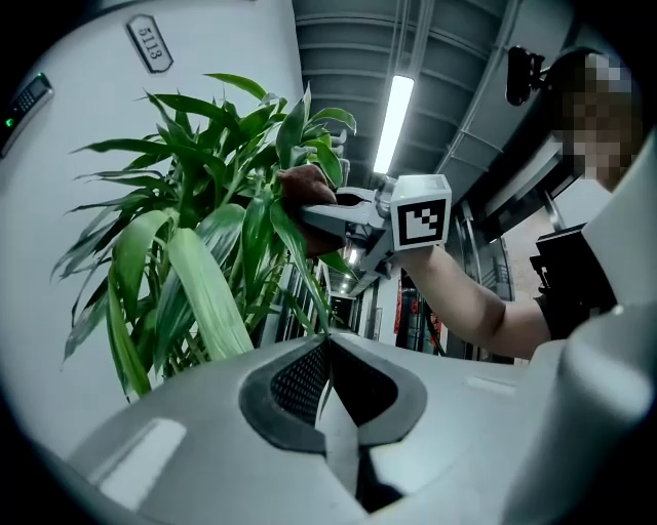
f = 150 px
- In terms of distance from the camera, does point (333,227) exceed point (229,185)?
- no
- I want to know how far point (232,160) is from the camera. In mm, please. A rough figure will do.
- approx. 251 millimeters
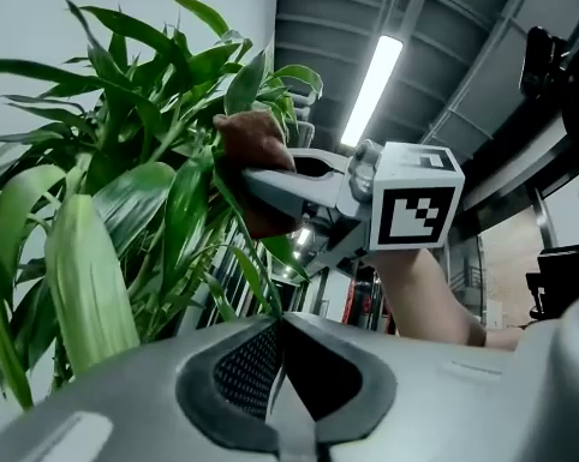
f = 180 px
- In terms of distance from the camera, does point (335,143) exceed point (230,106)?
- yes
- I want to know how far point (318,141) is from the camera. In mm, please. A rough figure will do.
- approx. 2373 millimeters
